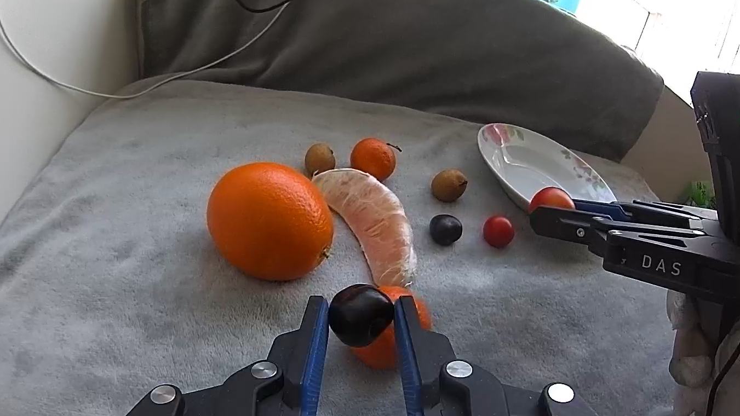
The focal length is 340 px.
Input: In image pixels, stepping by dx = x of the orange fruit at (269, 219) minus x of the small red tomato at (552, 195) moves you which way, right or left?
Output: Left.
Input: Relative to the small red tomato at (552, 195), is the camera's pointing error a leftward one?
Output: Yes.
